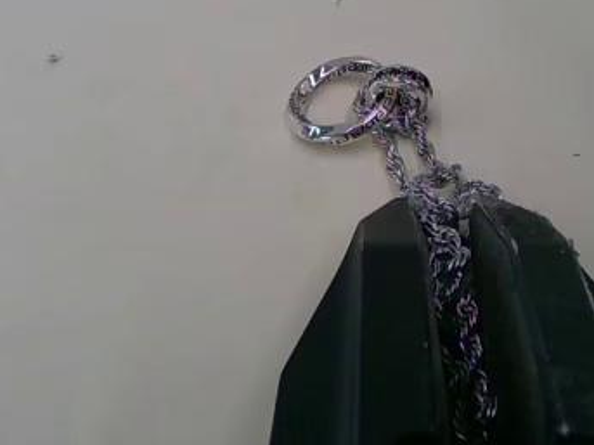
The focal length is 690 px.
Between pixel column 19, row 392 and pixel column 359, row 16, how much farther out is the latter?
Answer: 0.032m
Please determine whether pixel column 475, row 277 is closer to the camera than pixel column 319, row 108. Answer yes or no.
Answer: yes
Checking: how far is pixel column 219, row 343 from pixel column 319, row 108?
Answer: 0.045m
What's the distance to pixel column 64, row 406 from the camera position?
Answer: 0.102m
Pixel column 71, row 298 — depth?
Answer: 0.111m
